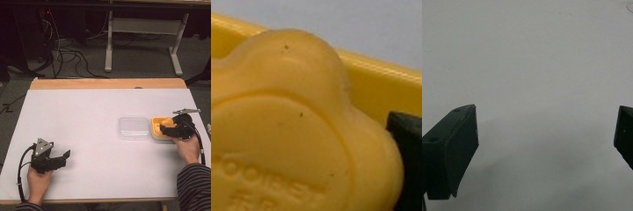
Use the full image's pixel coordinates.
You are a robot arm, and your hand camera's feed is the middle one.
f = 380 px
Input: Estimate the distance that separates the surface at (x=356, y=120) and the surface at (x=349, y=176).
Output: 1.1cm.
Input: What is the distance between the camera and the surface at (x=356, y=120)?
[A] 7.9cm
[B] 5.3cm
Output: A
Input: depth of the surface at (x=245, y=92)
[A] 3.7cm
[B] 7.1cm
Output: B
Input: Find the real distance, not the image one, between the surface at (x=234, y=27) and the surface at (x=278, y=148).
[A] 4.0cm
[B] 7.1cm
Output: B
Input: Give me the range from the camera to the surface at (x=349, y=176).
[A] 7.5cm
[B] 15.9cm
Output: A
